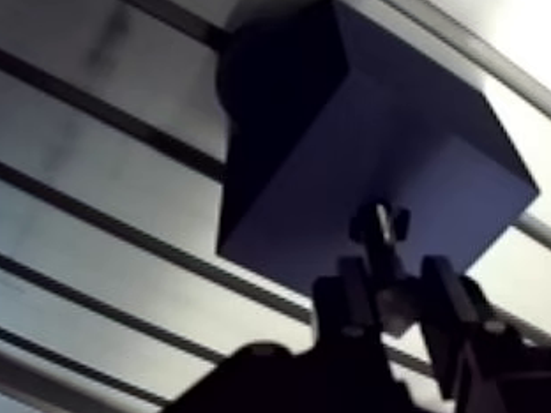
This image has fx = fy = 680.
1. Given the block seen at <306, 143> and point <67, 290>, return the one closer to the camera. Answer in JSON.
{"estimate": "block seen at <306, 143>"}
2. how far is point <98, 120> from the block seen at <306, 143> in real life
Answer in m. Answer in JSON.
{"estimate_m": 0.11}
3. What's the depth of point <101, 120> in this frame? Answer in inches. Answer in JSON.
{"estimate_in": 10}
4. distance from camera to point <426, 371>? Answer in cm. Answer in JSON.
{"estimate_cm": 36}
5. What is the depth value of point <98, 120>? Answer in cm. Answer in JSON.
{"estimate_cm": 27}
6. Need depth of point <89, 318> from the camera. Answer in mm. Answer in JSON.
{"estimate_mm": 329}
